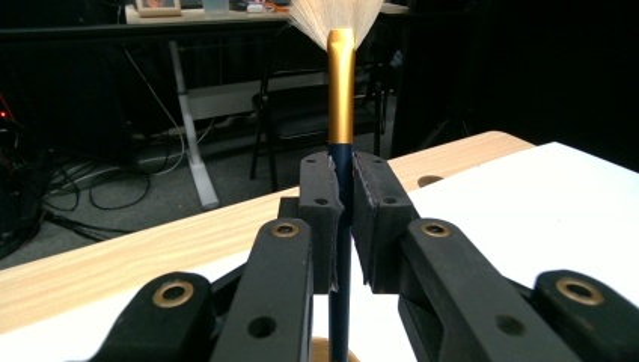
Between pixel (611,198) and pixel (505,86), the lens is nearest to pixel (611,198).
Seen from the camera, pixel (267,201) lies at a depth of 39.6 centimetres.
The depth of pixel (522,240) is 33.3 centimetres.
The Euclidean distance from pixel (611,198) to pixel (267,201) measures 42.5 centimetres.
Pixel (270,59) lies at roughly 94.0 centimetres from the camera.
